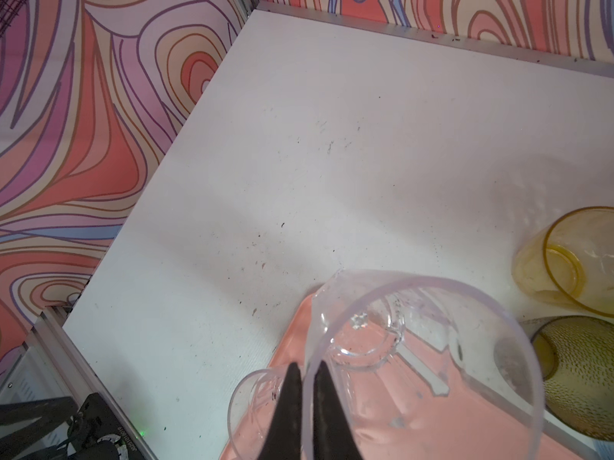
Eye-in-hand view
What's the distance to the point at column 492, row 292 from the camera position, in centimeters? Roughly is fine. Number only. 30
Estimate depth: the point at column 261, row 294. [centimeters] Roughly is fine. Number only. 38
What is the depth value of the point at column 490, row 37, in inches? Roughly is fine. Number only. 15
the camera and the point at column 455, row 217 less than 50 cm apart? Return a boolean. True
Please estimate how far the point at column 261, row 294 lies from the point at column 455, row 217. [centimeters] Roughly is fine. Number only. 28
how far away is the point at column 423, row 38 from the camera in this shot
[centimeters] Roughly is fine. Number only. 42
